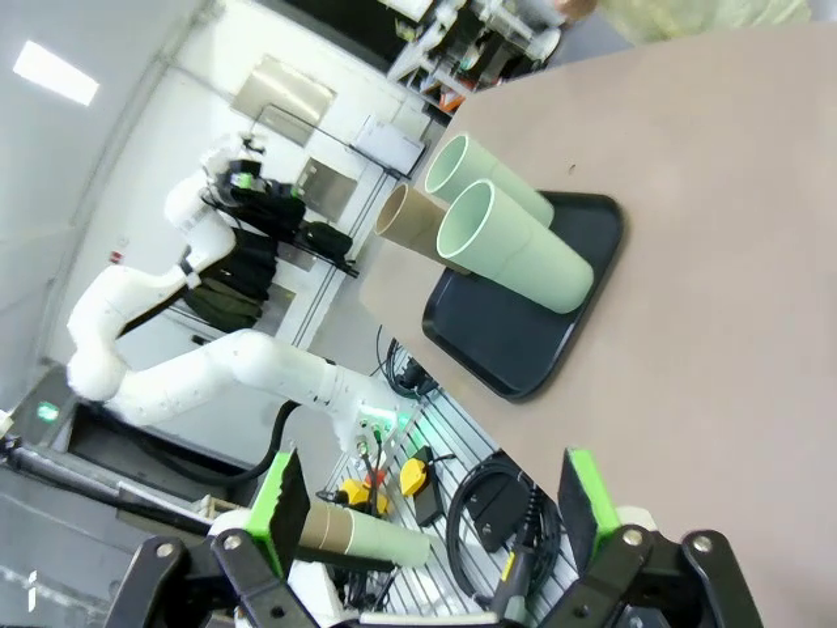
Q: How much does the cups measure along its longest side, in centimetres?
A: 17.4 centimetres.
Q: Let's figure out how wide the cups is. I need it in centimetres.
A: 7.5 centimetres.
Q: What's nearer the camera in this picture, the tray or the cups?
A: The cups.
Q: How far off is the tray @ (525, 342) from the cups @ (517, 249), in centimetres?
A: 15.3 centimetres.
